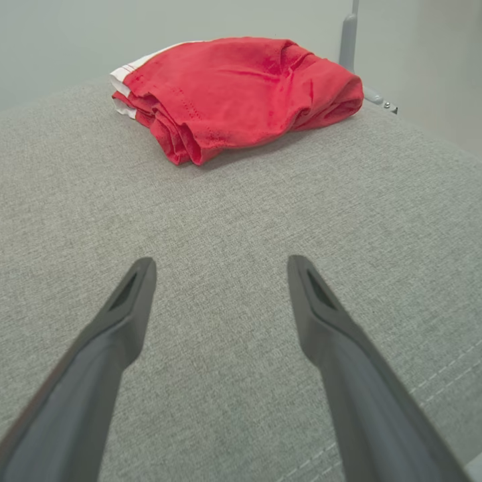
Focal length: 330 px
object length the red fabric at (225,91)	0.16 m
